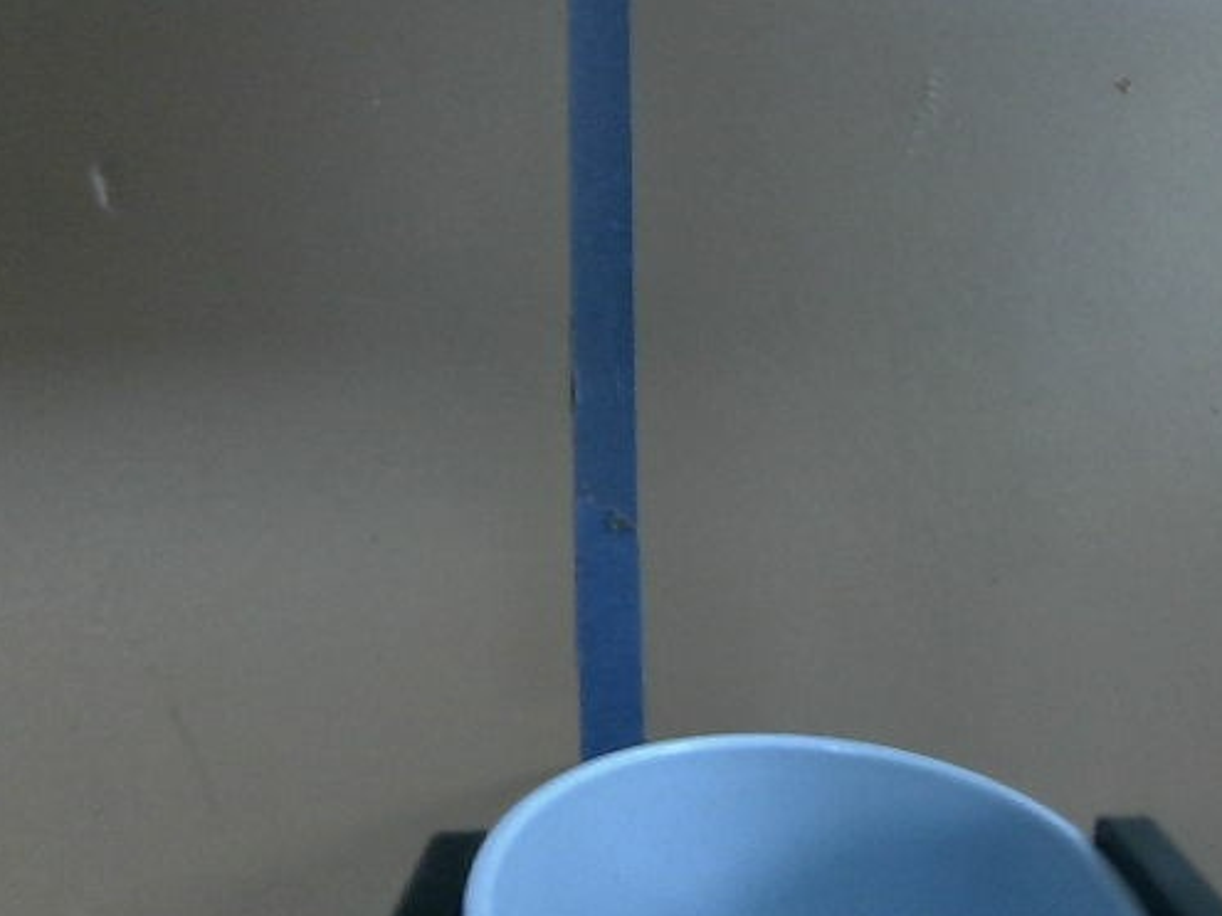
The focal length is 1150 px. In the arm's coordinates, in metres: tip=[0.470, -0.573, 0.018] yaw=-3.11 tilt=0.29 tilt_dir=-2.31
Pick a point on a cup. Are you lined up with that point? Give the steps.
Cup: pixel (749, 887)
Going straight down, the gripper lands at: (782, 862)
Gap right in the picture ~ -0.004 m
Gap up in the picture ~ -0.003 m
Picture right, in the arm's axes = (cos(yaw), sin(yaw)) = (cos(-3.11), sin(-3.11)) = (-1.000, -0.032)
Picture up, in the arm's axes = (-sin(yaw), cos(yaw)) = (0.032, -1.000)
Move = gap right * picture right + gap up * picture up = -0.004 * (-1.000, -0.032) + (-0.003) * (0.032, -1.000) = (0.004, 0.003) m
Goal = tip + move = (0.470, -0.573) + (0.004, 0.003) = (0.474, -0.570) m
Distance to move = sqrt(0.004**2 + 0.003**2) = 0.005 m
Lined up (within 0.02 m)? 0.005 < 0.02, so yes
